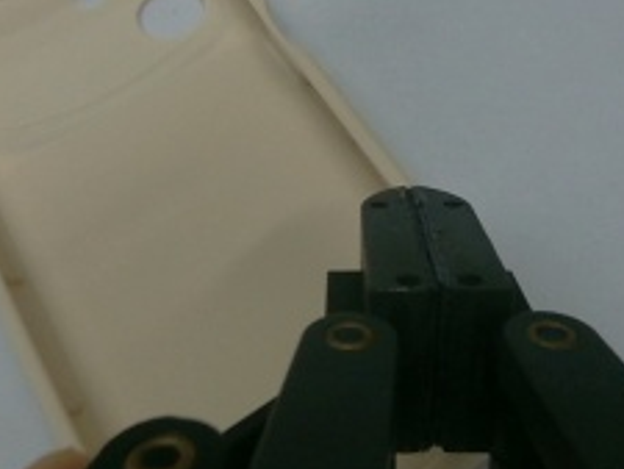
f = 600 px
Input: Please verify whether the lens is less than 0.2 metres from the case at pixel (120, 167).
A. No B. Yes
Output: B
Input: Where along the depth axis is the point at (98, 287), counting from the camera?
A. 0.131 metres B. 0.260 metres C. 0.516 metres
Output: A
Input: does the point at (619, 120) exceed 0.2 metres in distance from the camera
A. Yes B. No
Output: B
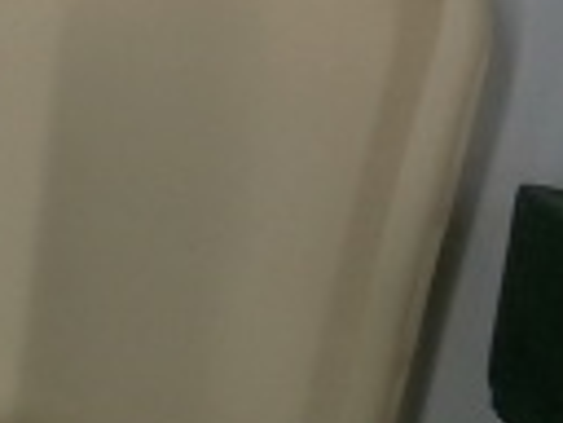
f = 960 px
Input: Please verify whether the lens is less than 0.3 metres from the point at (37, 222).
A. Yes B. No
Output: A
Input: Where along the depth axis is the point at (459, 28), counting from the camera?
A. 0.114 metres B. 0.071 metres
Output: A
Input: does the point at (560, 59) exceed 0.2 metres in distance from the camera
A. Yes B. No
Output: B
